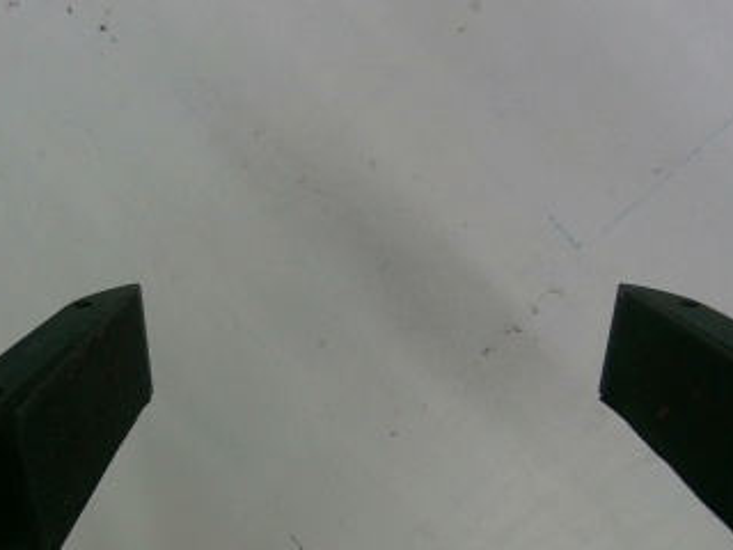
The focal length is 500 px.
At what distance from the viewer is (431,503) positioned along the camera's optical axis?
0.18 meters

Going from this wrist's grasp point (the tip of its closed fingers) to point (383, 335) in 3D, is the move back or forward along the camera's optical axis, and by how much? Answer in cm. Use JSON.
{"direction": "forward", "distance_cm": 6.3}

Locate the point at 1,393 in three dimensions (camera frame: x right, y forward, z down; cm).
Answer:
(-4.5, 5.8, 1.5)

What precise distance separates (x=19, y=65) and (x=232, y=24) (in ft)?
0.26

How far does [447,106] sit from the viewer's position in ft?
0.53

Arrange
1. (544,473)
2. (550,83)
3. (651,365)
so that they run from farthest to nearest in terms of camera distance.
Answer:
(544,473), (550,83), (651,365)

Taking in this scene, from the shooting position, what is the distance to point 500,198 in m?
0.17

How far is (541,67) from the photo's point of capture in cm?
15.9

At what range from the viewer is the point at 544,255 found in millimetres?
168

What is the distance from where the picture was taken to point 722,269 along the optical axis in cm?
16.6

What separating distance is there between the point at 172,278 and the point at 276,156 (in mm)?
58

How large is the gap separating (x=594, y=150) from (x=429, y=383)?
9.3cm

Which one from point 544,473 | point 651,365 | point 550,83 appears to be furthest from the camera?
point 544,473

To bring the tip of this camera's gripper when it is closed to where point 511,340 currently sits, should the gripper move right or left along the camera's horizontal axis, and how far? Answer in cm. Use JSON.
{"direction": "right", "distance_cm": 4.9}

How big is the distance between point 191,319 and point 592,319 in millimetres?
139

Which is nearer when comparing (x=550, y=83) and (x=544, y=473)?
(x=550, y=83)

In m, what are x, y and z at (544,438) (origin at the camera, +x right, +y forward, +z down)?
(0.061, 0.178, 0.057)

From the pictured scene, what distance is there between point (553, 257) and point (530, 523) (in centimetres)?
9.6

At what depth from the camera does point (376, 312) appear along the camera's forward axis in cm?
17.4

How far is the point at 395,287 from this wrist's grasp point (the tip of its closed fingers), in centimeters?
6.1

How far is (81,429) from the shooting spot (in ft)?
0.23

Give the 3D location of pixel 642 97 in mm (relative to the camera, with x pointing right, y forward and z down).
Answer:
(84, 159, -55)

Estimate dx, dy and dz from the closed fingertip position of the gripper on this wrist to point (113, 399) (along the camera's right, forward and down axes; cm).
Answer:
(-4.3, -3.2, 1.5)

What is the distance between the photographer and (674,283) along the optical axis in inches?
6.59

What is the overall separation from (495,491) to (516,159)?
116 millimetres

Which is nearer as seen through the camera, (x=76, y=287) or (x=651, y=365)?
(x=651, y=365)

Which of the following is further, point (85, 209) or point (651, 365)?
point (85, 209)
